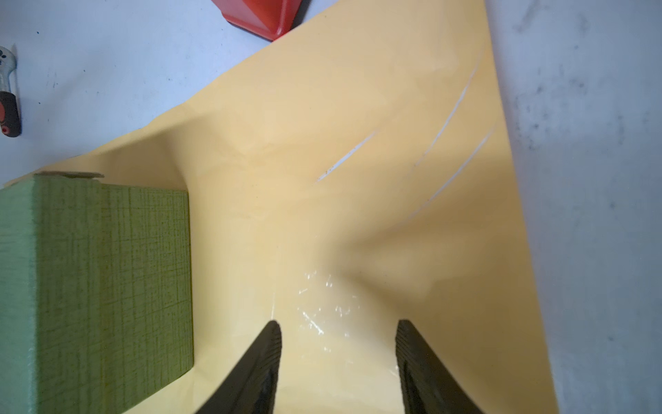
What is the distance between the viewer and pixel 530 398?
3.57 inches

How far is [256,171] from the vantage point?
0.491 feet

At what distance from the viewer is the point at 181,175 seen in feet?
0.596

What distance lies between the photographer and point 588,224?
0.086 metres

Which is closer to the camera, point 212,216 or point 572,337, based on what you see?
point 572,337

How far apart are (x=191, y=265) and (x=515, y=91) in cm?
21.8

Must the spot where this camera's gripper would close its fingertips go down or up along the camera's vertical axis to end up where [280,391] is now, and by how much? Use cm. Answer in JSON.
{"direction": "down", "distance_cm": 5.6}

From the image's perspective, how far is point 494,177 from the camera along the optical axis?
98 millimetres

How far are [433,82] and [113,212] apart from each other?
184mm

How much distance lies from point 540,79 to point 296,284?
14.6cm

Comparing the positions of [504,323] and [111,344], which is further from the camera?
[111,344]

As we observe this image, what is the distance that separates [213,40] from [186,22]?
0.042 metres

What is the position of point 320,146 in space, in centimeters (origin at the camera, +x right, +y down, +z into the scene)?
(-1.0, -2.9, 13.1)

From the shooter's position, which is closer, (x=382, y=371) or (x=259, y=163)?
(x=382, y=371)

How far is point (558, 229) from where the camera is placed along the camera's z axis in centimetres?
8.9

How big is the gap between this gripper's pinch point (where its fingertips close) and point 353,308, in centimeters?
2.9

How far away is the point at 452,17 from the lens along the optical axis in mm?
106

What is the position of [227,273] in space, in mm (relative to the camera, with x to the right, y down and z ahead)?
(-77, 46, 159)

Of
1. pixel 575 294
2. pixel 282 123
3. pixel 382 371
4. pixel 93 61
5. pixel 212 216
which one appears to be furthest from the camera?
pixel 93 61

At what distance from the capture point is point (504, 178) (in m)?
0.097

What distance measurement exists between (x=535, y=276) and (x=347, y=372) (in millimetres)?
97

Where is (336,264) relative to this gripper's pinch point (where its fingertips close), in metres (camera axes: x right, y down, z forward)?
(0.000, -0.018, 0.032)

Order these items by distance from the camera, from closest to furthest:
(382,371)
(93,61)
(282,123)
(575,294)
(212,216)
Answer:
(575,294)
(382,371)
(282,123)
(212,216)
(93,61)

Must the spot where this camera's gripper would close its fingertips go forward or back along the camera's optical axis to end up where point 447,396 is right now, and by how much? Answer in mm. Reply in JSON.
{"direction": "back", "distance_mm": 38}

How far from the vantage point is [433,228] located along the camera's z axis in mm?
107

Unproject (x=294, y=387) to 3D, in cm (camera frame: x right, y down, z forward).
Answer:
(-2.6, 10.1, 13.4)

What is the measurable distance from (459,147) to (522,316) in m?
0.070
